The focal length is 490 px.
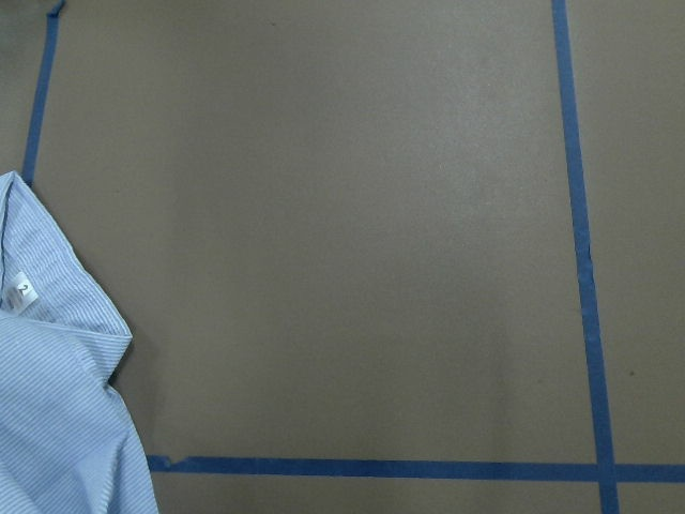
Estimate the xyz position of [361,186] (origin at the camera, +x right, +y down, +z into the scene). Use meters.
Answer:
(0.012, -0.048, 0.344)

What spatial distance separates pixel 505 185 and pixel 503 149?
2.7cm

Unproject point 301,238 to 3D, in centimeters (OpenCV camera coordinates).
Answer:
(-2.9, -1.2, 34.0)

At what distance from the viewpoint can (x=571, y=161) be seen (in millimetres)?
335

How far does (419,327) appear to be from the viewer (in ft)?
1.04

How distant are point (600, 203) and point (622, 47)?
0.395 ft

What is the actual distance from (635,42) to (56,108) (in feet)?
1.42

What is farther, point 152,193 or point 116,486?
point 152,193

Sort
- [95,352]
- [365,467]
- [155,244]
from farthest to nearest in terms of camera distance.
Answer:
[155,244] > [95,352] > [365,467]

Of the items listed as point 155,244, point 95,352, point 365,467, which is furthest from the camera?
point 155,244

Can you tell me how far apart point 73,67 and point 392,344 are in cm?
32.8

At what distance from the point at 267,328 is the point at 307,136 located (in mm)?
140

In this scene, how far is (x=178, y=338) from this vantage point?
0.33 meters

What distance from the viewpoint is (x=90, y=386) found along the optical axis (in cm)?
32.1

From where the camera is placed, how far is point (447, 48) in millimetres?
364

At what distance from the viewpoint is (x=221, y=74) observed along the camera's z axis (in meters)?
0.38

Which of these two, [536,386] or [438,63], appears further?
[438,63]

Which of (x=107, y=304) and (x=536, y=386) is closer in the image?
(x=536, y=386)

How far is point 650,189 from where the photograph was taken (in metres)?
0.33

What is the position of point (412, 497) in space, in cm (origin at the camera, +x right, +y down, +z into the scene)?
(4.1, 14.4, 29.5)

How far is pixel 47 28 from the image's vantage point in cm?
40.3

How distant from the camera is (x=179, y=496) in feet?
1.01

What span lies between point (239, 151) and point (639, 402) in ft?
1.01
